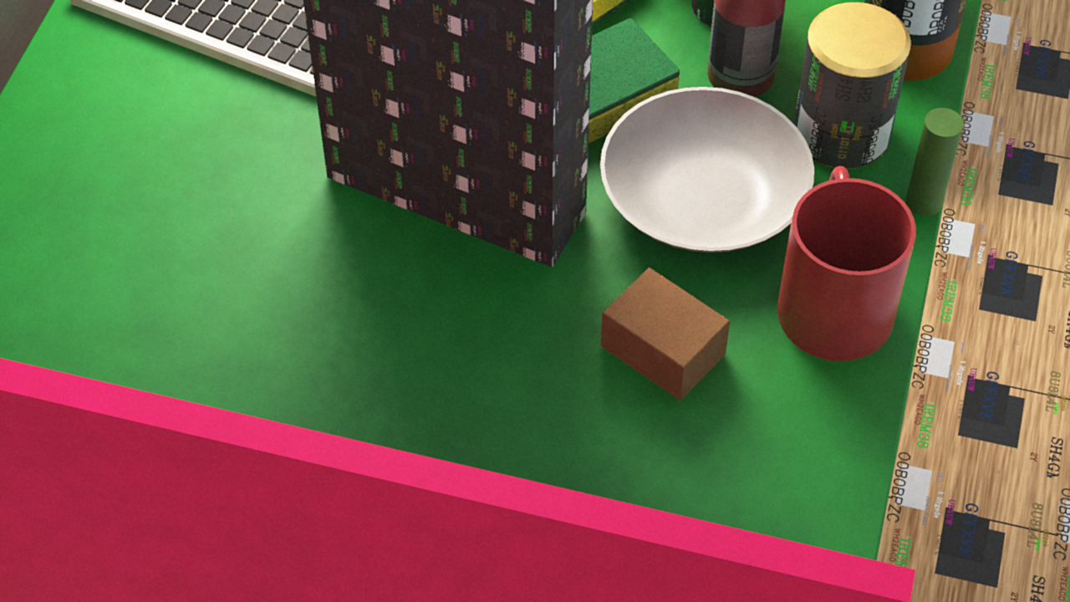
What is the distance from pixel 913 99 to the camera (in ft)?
5.006

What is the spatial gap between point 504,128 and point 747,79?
0.861 ft

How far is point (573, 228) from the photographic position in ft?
4.726

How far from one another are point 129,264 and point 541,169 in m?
0.319

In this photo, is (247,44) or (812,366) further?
(247,44)

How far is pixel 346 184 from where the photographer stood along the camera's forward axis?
4.833 ft

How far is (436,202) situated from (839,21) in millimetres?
322

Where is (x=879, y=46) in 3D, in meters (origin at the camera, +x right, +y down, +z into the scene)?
(0.248, -0.183, 1.408)

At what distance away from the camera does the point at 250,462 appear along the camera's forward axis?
3.575ft

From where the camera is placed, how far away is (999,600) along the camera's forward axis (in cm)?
203.9

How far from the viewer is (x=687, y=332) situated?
1.344m

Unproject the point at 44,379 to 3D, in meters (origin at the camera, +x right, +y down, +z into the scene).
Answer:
(-0.276, 0.044, 1.104)

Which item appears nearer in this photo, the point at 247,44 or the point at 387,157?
the point at 387,157

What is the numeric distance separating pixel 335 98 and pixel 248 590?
370 millimetres

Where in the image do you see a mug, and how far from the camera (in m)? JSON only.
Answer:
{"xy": [849, 242], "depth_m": 1.398}

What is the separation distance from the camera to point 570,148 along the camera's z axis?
1358 mm

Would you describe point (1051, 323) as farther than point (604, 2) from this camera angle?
Yes

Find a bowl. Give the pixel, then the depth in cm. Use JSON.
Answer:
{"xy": [706, 169], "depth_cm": 147.9}

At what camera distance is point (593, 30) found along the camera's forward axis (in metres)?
1.570
